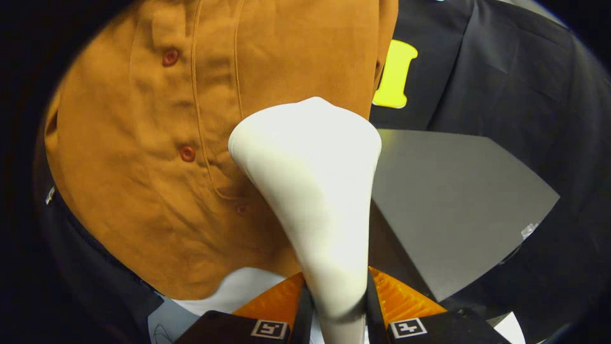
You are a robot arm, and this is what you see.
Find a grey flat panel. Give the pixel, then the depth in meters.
(456, 202), 0.197 metres

